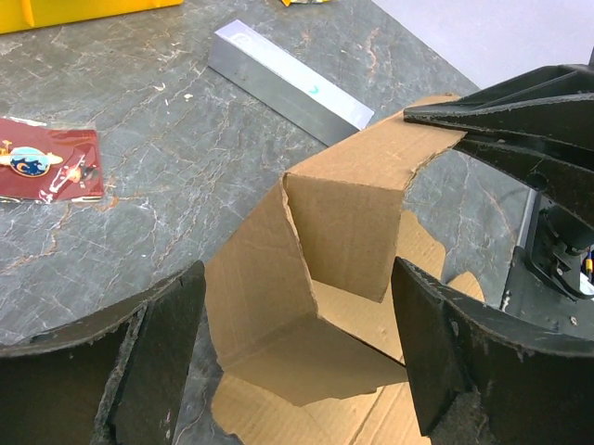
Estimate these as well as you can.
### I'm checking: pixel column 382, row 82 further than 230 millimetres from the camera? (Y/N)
Y

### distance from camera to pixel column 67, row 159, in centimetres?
approximately 24.5 centimetres

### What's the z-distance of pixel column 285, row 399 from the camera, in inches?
approximately 8.2 inches

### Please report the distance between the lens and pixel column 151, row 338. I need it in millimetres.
approximately 95 millimetres

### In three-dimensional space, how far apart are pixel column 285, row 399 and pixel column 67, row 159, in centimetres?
approximately 21.1 centimetres

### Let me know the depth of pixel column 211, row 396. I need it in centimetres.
approximately 20.7 centimetres

